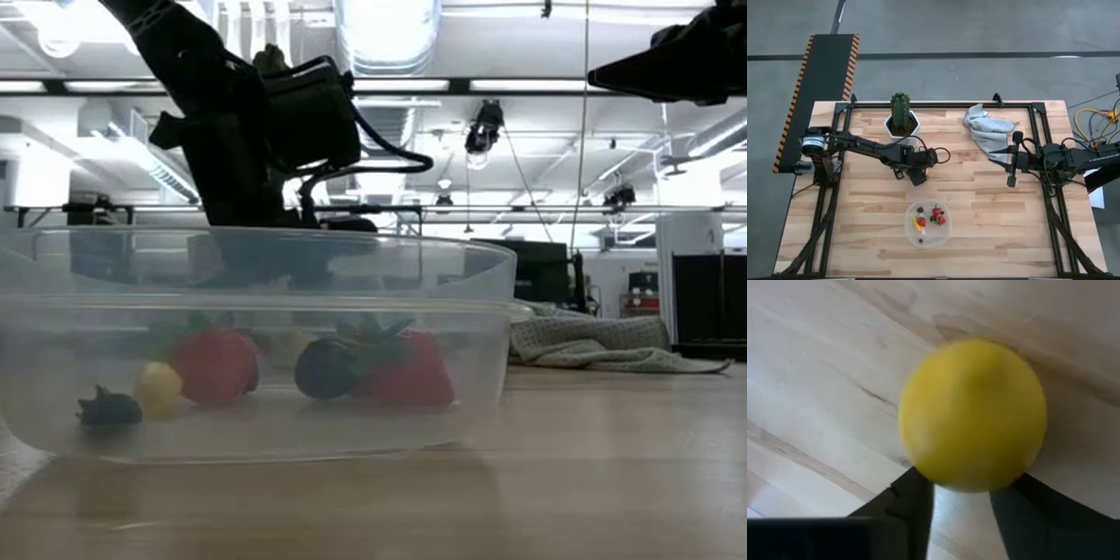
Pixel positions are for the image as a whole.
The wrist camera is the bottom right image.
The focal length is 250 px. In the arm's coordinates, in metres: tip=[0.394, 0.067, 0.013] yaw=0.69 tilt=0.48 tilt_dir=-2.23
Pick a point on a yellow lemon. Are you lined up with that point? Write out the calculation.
Yellow lemon: pixel (973, 414)
Spot straight below the gripper: (966, 460)
Error right in the picture: about 0.011 m
Error up in the picture: about 0.036 m
Picture right, in the arm's axes = (cos(yaw), sin(yaw)) = (cos(0.69), sin(0.69)) = (0.771, 0.637)
Picture up, in the arm's axes = (-sin(yaw), cos(yaw)) = (-0.637, 0.771)
Move = error right * picture right + error up * picture up = 0.011 * (0.771, 0.637) + 0.036 * (-0.637, 0.771) = (-0.014, 0.035) m
Goal = tip + move = (0.394, 0.067) + (-0.014, 0.035) = (0.380, 0.102) m
Distance to move = sqrt((-0.014)^2 + 0.035^2) = 0.038 m
Lined up (within 0.02 m)? 0.038 >= 0.02, so no
